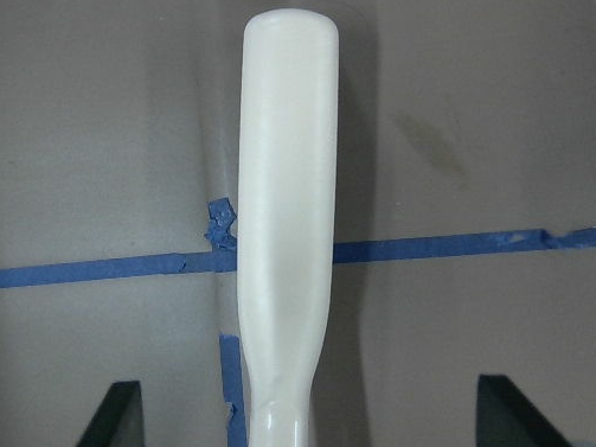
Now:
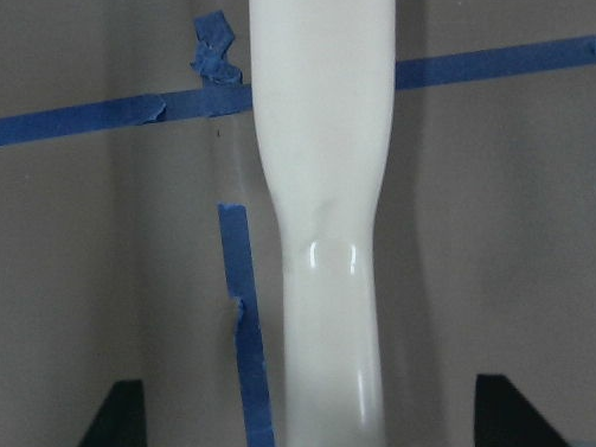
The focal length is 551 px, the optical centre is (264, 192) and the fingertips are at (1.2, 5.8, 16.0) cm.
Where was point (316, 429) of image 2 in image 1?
out of view
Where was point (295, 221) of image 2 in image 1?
[258, 385]
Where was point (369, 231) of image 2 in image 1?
[307, 396]
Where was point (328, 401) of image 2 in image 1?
out of view
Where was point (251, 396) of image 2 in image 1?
out of view
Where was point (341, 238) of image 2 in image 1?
[287, 403]
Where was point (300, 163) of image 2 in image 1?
[266, 343]
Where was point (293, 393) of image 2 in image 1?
out of view
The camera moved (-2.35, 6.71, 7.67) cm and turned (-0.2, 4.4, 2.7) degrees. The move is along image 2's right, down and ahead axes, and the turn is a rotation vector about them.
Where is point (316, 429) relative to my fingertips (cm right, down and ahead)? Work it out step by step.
Same point in image 1: out of view, so can't triangulate
Estimated depth: about 14.9 cm
Right of the camera = (x - centre x) * depth / focal length = (316 - 264) * 14.9 / 551 = 1.4 cm
Down from the camera = (y - centre y) * depth / focal length = (429 - 192) * 14.9 / 551 = 6.4 cm
From the fingertips = (right, down, depth) - fingertips = (1.4, 6.4, 14.9) - (1.2, 5.8, 16.0) = (0.2, 0.6, -1.1) cm
Between the fingers? yes
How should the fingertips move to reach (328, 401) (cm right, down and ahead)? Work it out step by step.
Same point in image 1: out of view, so can't triangulate
Estimated depth: about 14.8 cm
Right of the camera = (x - centre x) * depth / focal length = (328 - 264) * 14.8 / 551 = 1.7 cm
Down from the camera = (y - centre y) * depth / focal length = (401 - 192) * 14.8 / 551 = 5.6 cm
From the fingertips = (right, down, depth) - fingertips = (1.7, 5.6, 14.8) - (1.2, 5.8, 16.0) = (0.5, -0.2, -1.2) cm
Between the fingers? yes
